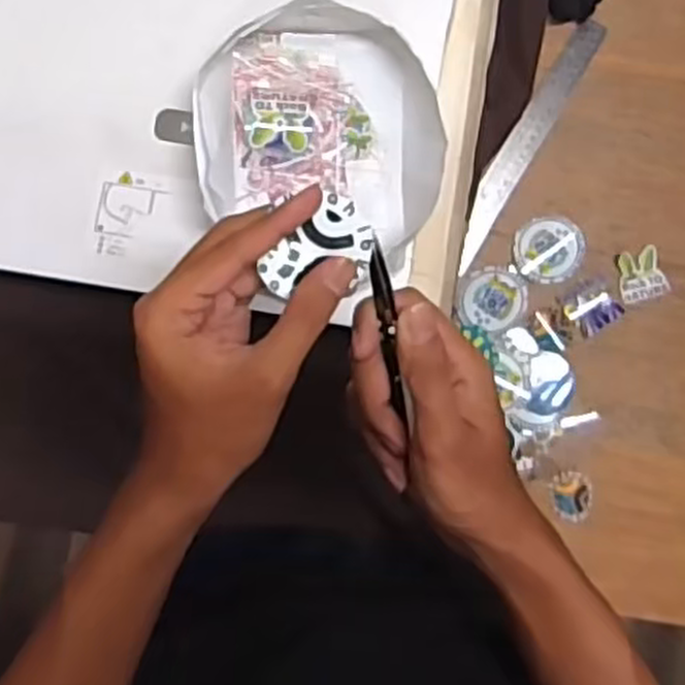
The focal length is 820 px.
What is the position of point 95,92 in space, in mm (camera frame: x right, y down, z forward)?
(-180, -183, 563)

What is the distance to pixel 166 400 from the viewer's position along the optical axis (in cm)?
37.3

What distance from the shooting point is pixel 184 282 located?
368 millimetres

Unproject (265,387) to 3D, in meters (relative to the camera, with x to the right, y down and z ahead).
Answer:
(-0.036, 0.017, 0.377)

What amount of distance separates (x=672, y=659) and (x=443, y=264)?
1210 mm

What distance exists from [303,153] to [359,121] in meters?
0.046

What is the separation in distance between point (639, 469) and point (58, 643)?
0.536 m

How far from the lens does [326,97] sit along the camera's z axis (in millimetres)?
562

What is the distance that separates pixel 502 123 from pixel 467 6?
172 mm

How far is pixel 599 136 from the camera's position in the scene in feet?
2.454

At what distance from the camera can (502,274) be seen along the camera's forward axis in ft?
2.416

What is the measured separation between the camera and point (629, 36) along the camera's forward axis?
74.0 cm

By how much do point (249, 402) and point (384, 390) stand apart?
0.238 feet

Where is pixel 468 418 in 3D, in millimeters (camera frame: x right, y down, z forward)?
(58, 31, 404)

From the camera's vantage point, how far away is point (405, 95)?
56.0cm

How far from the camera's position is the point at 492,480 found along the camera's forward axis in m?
0.405

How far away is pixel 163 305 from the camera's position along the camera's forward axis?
0.368 meters
